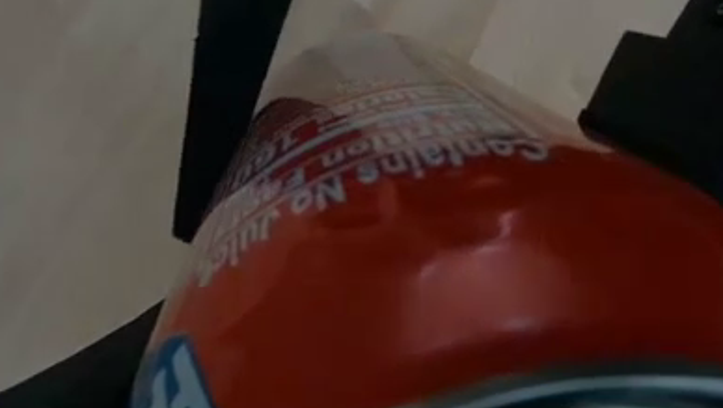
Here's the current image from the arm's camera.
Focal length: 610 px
Identify whichever of the surface at [341, 338] and the surface at [54, 246] lies farther from the camera.

the surface at [54, 246]

Distance, the surface at [286, 54] to the surface at [243, 0], in centimeters?

~16.0 cm

I need the actual distance from the surface at [54, 246] to the surface at [341, 338], not the on-screen one. [centimeters]

~18.6 cm

Determine whether the surface at [340, 168] is positioned at a distance of less than 9 cm from the camera.

yes

depth from camera for the surface at [254, 69]
[centimeters]

~9.3 cm

